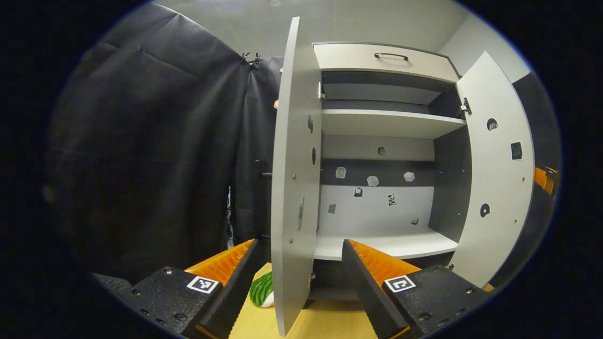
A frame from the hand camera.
The straight-line distance between the white cabinet at pixel x=388, y=126 and the handle at pixel x=391, y=55 is 27.6cm.
The distance between the camera and point x=254, y=100 comes out to 84.5cm.
Of point x=303, y=67 and the white cabinet at pixel x=388, y=126, the one nearer the lens is point x=303, y=67.
A straight line from point x=435, y=165 to point x=345, y=62 would be 54.8cm long.
Point x=435, y=165 and the handle at pixel x=391, y=55 differ in depth, and the closer of them is the handle at pixel x=391, y=55.
Point x=176, y=69 has a depth from the camera of 37.5cm.
From the lens, point x=422, y=256 is about 33.6cm away.
